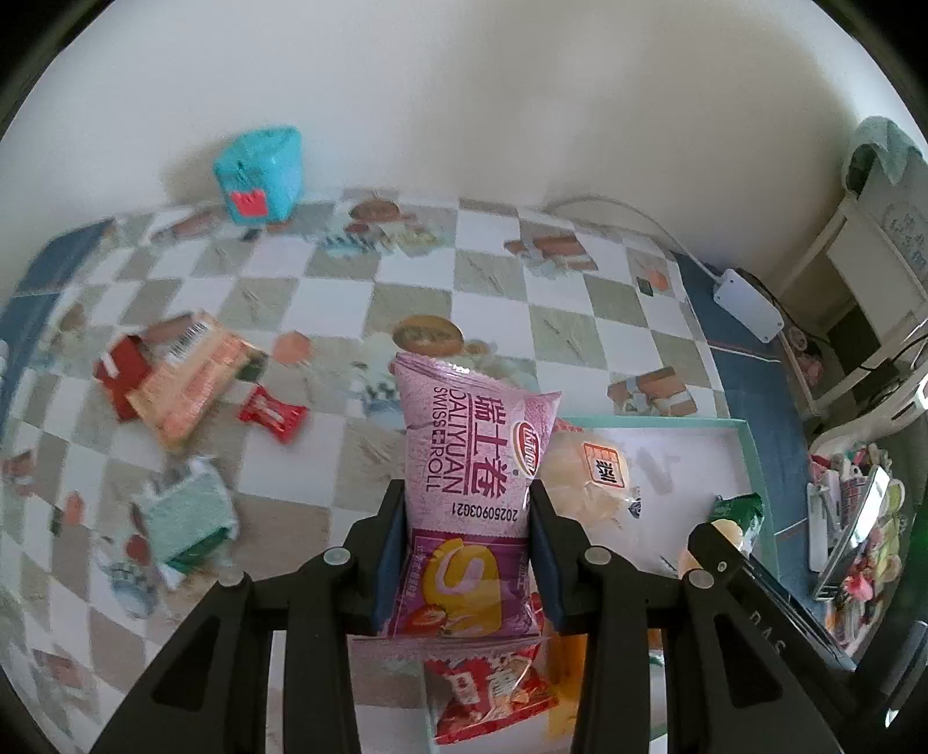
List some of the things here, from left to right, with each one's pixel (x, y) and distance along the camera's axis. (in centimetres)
1. orange snack package: [177, 393], 17.2 cm
2. green snack package: [187, 510], 15.0 cm
3. green snack package: [252, 371], 22.4 cm
4. red snack package: [282, 419], 20.1 cm
5. red snack package: [493, 691], 12.2 cm
6. clear wrapped bread: [586, 479], 17.5 cm
7. white power adapter: [733, 293], 35.7 cm
8. green snack package: [746, 510], 19.0 cm

